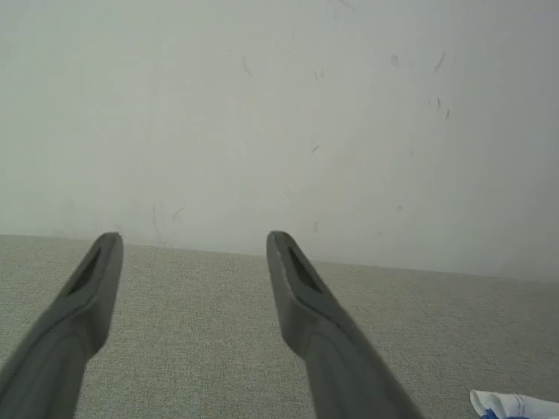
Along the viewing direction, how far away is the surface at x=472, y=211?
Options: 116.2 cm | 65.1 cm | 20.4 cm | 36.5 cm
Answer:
65.1 cm
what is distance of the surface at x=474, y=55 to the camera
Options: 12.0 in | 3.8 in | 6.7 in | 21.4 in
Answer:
21.4 in
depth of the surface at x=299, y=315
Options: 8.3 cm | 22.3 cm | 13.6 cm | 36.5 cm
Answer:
8.3 cm
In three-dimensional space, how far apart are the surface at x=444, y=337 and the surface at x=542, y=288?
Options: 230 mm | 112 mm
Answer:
230 mm
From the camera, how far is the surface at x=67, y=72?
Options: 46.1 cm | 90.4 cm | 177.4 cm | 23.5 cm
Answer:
46.1 cm
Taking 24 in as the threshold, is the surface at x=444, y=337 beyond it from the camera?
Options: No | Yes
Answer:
No
